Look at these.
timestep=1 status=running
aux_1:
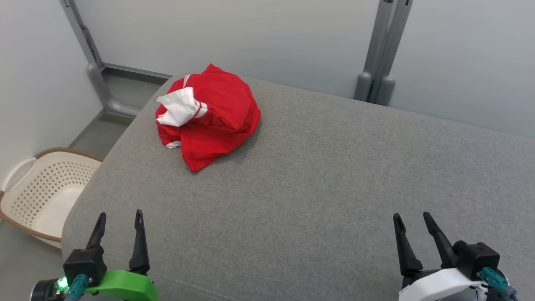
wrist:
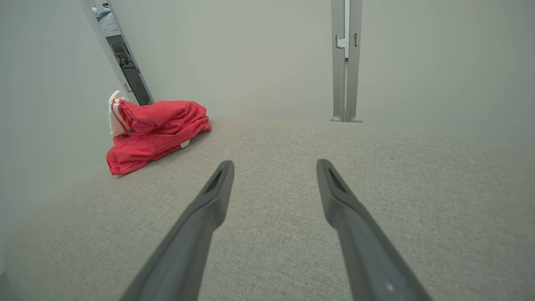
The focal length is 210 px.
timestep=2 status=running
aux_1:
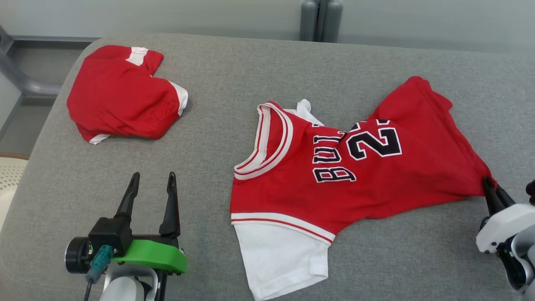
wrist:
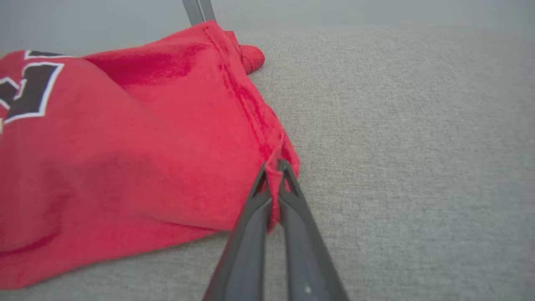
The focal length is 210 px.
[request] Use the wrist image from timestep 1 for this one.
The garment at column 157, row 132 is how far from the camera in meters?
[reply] approximately 0.395 meters
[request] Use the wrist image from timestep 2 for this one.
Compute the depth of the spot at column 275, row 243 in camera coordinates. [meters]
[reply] approximately 0.110 meters
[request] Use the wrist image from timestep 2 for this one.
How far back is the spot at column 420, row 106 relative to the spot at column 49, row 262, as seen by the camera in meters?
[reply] approximately 0.052 meters
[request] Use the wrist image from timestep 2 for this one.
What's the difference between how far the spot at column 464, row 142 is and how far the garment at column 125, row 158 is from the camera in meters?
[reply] approximately 0.021 meters
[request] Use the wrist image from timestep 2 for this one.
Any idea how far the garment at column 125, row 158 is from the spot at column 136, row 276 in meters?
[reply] approximately 0.066 meters
